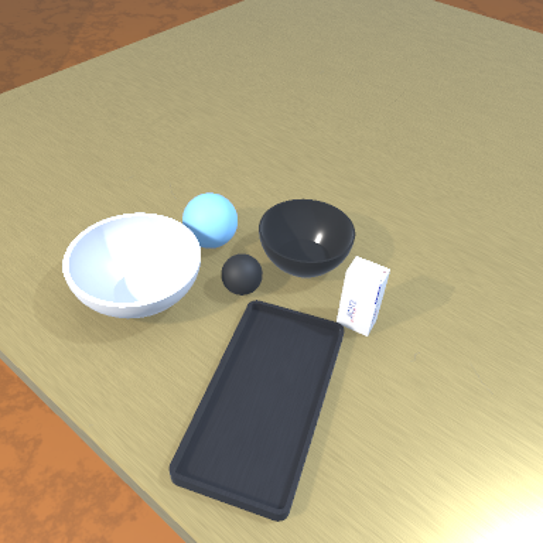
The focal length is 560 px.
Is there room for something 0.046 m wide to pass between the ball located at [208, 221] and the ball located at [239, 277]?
No
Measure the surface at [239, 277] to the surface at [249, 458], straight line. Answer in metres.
0.165 m
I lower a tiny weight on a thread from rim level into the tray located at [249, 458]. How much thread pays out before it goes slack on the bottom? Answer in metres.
0.009 m
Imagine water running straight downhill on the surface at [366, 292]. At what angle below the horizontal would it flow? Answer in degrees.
90 deg
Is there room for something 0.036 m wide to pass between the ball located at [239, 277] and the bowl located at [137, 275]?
No
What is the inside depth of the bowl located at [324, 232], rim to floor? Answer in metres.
0.038 m
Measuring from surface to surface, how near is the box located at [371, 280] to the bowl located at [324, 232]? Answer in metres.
0.026 m
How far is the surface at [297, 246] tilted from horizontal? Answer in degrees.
1 deg
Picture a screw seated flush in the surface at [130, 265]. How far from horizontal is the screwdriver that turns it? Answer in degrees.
54 deg
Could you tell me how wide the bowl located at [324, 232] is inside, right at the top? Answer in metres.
0.091 m
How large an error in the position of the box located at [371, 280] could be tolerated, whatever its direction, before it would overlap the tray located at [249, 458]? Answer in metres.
0.009 m
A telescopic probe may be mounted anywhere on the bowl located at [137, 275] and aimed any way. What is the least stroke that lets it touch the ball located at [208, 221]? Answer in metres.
0.012 m
